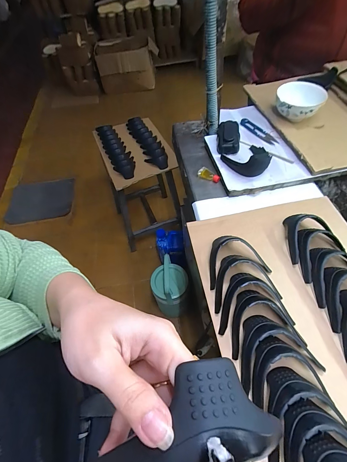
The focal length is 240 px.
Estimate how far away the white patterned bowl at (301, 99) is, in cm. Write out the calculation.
Edge pixels: (275, 99), (327, 99)
Real span: about 13.0 cm
Span in pixels = 327 - 275 = 52 px
Depth = focal length * real span / span in pixels = 240 * 13.0 / 52 = 60.0 cm
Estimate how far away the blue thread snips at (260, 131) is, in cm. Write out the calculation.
Edge pixels: (242, 118), (278, 143)
Real span: about 11.0 cm
Span in pixels = sqrt((278 - 242)^2 + (143 - 118)^2) = 44 px
Depth = focal length * real span / span in pixels = 240 * 11.0 / 44 = 60.0 cm
